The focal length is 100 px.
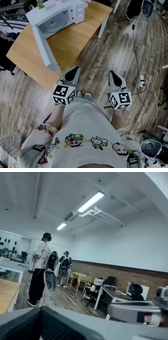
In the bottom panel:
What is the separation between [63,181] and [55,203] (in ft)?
3.913

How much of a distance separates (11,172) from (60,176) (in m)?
1.449

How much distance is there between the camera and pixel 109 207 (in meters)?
3.523

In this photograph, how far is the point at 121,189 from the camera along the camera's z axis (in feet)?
8.887

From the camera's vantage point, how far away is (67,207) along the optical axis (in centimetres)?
393.8

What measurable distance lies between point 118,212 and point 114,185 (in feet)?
4.029

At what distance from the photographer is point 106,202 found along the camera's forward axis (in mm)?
3314

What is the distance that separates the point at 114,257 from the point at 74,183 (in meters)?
2.744

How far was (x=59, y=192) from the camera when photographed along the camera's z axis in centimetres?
306.0

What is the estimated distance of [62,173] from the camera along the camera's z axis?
233.2 cm

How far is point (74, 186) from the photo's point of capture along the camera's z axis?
111.96 inches

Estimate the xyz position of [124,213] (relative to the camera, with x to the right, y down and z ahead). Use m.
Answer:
(1.507, -1.474, 3.752)

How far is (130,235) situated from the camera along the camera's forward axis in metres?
3.549

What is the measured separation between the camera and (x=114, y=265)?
382.7 cm

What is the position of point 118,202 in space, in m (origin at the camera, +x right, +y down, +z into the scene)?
(1.186, -1.635, 3.239)

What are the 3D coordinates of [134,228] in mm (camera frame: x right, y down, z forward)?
(1677, -865, 3461)
